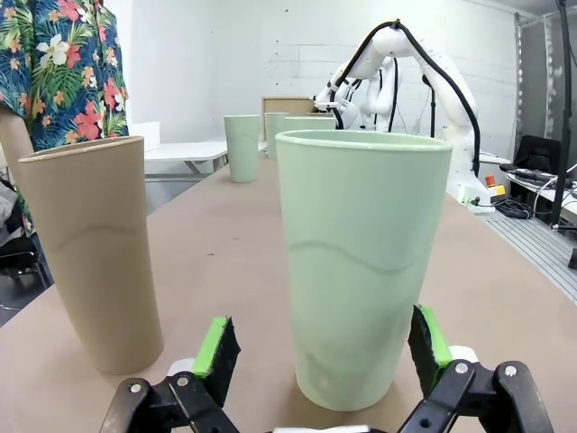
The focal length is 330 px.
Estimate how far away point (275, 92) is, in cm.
356.7
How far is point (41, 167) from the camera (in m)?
0.141
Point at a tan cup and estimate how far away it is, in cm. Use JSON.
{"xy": [83, 189], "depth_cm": 15.3}
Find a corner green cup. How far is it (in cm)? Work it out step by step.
Pixel: (241, 128)
Edge pixels: (227, 148), (257, 148)
Span in pixels = 257 - 227 = 30 px
True span: about 7.2 cm
Distance from the camera = focal length * true span / span in pixels = 330 * 7.2 / 30 = 79.2 cm
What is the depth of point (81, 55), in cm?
55.1
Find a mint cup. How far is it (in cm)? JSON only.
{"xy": [363, 193], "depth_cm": 12.6}
